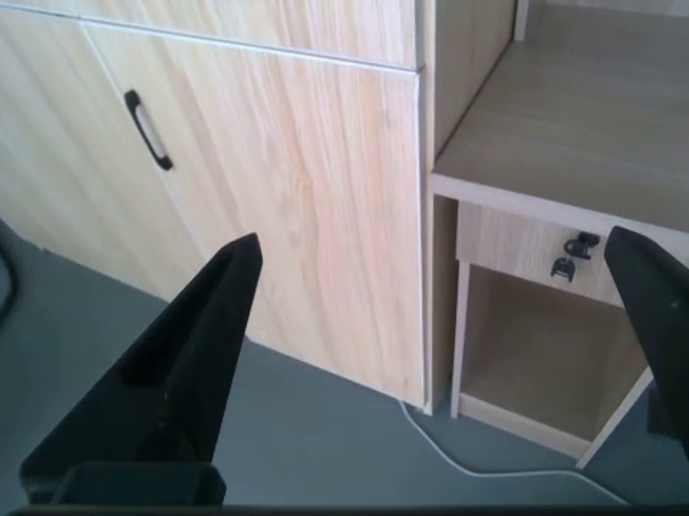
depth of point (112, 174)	32in.
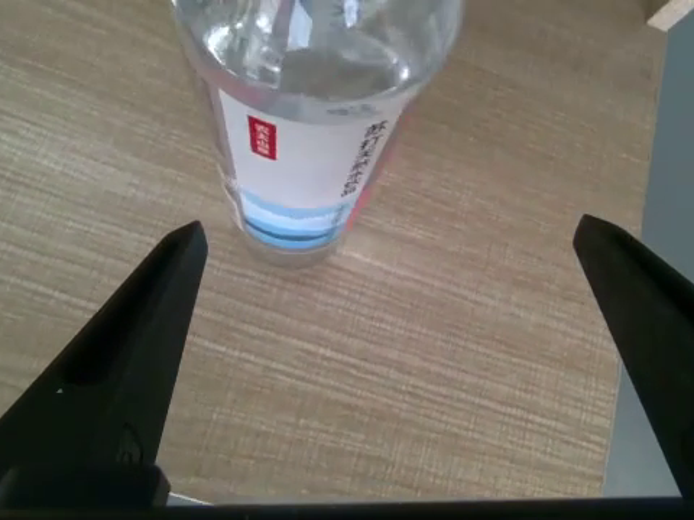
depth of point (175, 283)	4in.
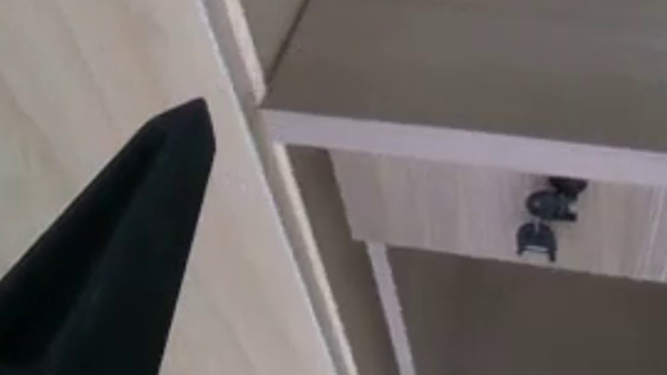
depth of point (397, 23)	19in.
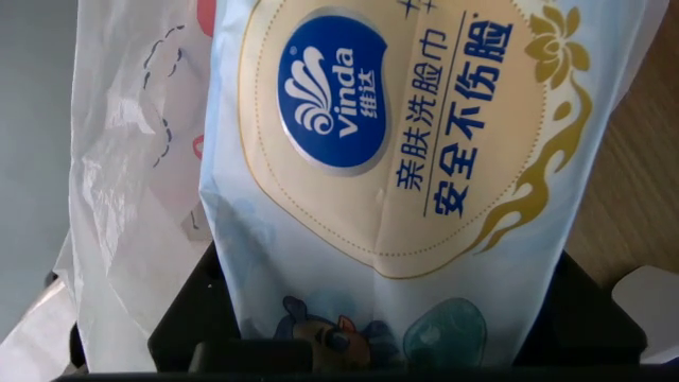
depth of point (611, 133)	7in.
